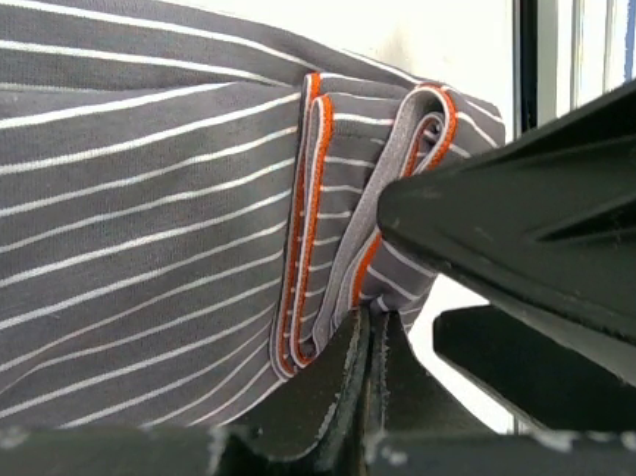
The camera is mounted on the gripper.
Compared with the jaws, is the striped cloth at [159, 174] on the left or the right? Left
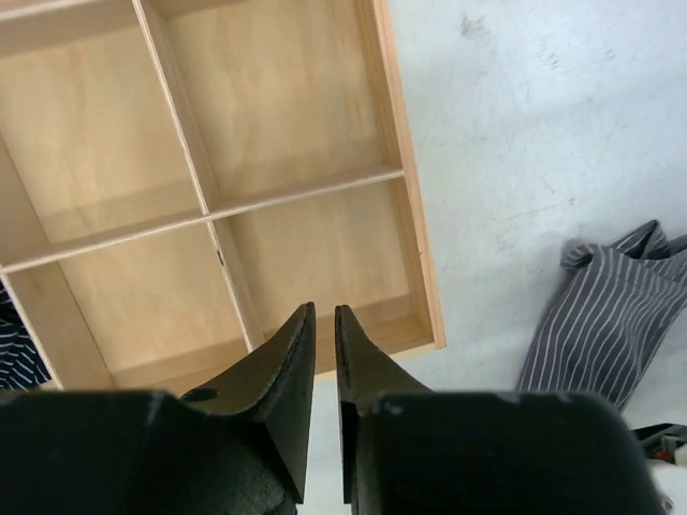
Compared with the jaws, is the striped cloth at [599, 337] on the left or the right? Right
